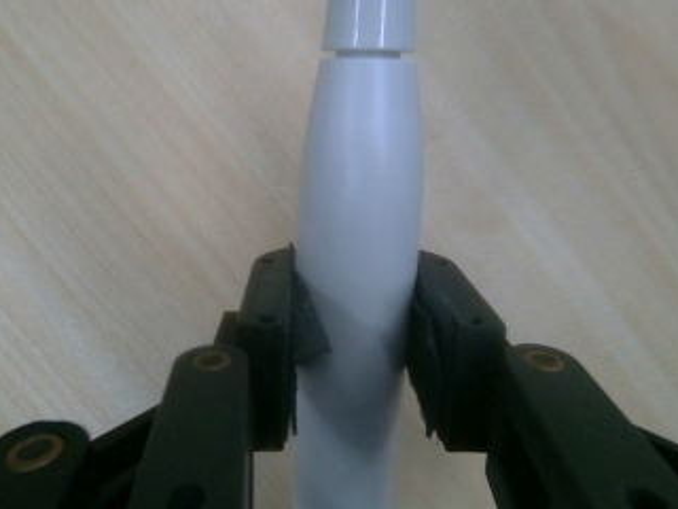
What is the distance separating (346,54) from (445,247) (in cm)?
9.4

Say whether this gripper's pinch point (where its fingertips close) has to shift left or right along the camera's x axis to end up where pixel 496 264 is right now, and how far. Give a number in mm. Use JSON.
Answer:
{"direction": "right", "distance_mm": 53}

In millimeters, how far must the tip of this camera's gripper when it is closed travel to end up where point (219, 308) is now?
58

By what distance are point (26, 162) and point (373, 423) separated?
13.6cm

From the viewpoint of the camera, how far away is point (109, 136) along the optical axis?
0.145 metres

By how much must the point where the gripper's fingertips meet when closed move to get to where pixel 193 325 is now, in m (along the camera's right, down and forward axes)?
(-0.050, 0.017, 0.039)

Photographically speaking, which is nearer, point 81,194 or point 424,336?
point 424,336

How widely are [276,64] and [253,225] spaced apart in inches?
2.10

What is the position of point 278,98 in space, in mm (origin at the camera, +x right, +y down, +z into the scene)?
(-20, -51, 150)

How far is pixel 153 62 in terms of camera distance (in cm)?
14.5

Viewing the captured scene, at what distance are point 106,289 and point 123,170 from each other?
0.040 m

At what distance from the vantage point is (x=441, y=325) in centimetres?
8.1

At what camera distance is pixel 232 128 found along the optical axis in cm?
14.9

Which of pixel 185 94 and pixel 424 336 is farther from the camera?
pixel 185 94

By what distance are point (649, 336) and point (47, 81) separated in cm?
22.2

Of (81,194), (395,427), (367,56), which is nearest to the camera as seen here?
(367,56)

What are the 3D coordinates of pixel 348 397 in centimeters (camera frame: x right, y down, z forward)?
(0.2, 2.8, 9.2)

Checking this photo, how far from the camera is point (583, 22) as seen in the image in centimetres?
15.9

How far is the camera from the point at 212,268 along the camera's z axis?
5.96 inches

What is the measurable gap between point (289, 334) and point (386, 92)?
44 mm

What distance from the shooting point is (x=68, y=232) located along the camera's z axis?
0.478ft

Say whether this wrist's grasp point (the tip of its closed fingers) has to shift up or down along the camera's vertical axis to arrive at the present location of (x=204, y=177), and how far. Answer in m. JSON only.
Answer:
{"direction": "up", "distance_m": 0.032}

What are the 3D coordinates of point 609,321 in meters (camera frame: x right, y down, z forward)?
(0.094, 0.023, 0.167)

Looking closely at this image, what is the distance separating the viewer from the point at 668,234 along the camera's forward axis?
0.167 metres

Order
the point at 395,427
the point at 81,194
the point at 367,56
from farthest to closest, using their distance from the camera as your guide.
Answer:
1. the point at 81,194
2. the point at 395,427
3. the point at 367,56

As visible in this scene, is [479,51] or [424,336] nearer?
[424,336]

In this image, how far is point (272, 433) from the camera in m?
0.075
